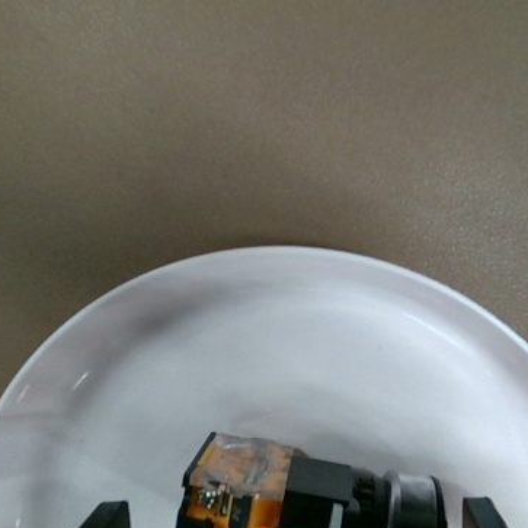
Operator: How close are the fingertips to the white plate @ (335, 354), distance-wise in centimetres? Round it.
Robot: 5 centimetres
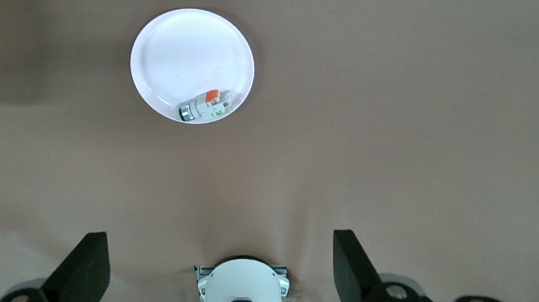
Operator: How close are the fingertips to the white plate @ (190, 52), distance-wise in centimetres? Round it.
Robot: 43 centimetres
